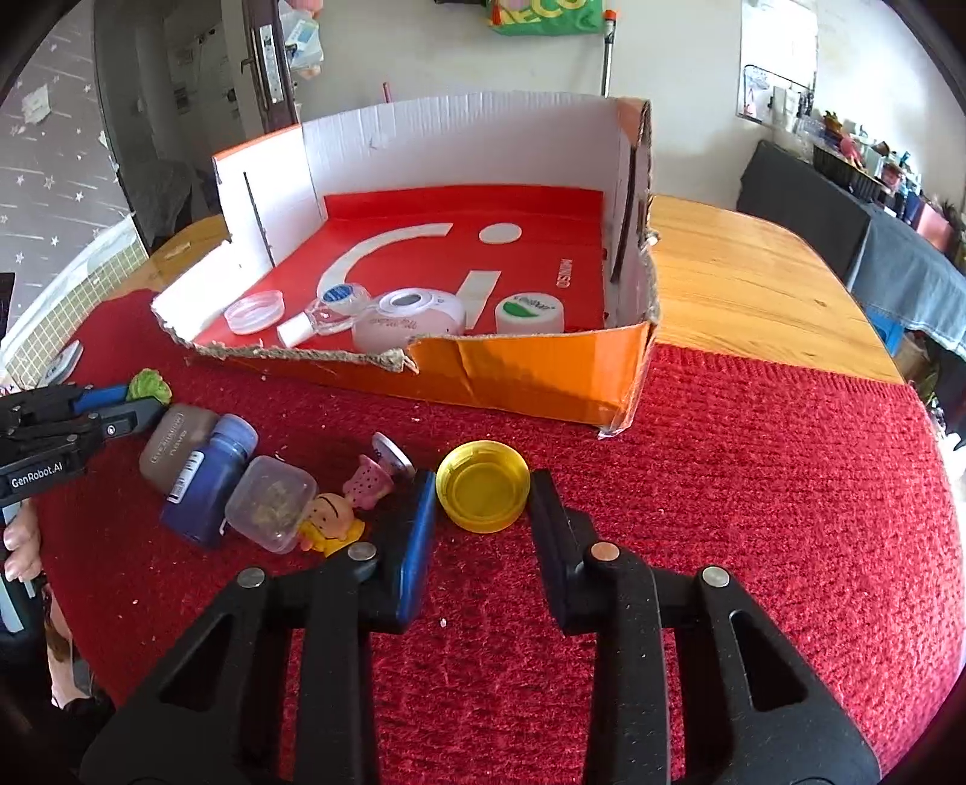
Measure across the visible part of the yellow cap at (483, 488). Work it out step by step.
Physical size ≈ 3.1 cm
Endpoints: (483, 441), (483, 533)
Apparent size = 533 - 441 = 92 px
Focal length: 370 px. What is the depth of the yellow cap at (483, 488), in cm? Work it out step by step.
Depth = focal length · physical size / apparent size = 370 · 3.1 / 92 = 12.5 cm
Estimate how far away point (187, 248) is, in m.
0.400
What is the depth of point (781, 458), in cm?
12.2
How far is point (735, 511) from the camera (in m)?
0.113
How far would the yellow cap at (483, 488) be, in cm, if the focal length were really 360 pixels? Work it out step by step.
Depth = focal length · physical size / apparent size = 360 · 3.1 / 92 = 12.1 cm
